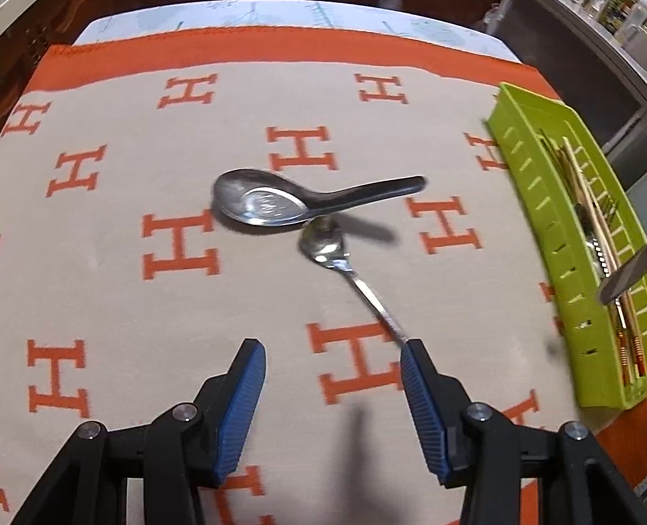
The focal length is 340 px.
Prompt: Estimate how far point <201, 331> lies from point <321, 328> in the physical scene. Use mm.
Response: 64 mm

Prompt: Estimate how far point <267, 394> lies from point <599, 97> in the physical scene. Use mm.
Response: 860 mm

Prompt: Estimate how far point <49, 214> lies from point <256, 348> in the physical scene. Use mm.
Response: 192 mm

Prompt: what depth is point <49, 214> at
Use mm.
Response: 181 mm

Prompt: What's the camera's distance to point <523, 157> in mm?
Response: 250 mm

